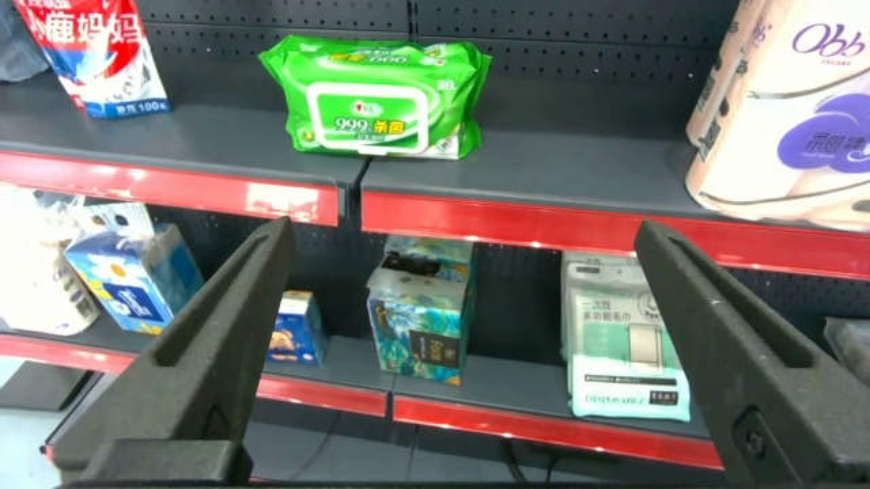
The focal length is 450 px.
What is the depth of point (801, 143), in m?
0.35
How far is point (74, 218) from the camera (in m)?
0.68
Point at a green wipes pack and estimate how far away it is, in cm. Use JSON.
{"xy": [382, 95], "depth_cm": 41.3}
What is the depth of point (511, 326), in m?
0.79
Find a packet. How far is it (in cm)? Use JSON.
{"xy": [89, 33], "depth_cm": 48.9}
